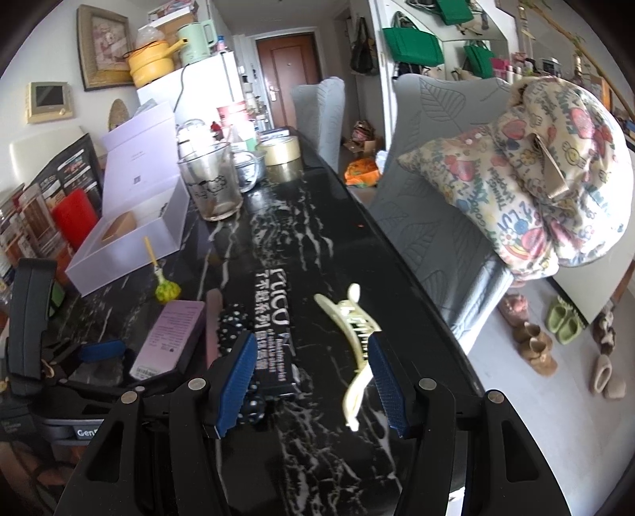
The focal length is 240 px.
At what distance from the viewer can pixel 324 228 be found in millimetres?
297

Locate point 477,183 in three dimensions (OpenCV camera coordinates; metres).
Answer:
(0.186, -0.099, 0.216)

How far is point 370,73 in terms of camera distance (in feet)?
5.24

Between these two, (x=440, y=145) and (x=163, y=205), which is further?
(x=163, y=205)

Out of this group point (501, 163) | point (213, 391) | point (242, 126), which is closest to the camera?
point (213, 391)

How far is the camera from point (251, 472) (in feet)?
0.37

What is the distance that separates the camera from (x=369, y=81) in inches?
69.95

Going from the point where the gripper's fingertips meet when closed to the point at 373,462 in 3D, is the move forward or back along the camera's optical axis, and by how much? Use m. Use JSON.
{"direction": "back", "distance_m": 0.019}

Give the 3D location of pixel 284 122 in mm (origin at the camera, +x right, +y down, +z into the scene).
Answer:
(-445, -2377, 3394)

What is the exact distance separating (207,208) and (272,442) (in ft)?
1.07

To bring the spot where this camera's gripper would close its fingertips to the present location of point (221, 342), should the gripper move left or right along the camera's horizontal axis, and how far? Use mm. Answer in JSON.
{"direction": "left", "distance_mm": 68}

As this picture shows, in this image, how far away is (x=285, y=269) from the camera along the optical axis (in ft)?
0.82

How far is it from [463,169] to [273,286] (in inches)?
10.03

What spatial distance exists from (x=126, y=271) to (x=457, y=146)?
20.16 inches

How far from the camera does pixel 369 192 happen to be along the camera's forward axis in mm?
1914

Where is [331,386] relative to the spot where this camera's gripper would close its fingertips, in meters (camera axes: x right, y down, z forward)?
(0.012, 0.043, 0.025)

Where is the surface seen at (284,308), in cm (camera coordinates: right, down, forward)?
(-2.1, 2.9, 18.7)

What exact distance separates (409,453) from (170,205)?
1.354 ft

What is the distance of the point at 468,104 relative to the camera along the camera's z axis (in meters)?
0.29

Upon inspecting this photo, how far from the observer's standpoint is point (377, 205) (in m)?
0.55

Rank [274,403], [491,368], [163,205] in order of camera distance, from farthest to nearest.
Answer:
[491,368] > [163,205] > [274,403]

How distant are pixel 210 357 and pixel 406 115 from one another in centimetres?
55.2

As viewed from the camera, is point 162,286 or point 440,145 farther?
point 440,145

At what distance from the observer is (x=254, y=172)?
0.42 m

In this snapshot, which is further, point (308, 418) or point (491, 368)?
point (491, 368)

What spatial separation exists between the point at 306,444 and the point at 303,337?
84mm

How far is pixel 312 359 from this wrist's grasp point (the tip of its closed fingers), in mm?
52
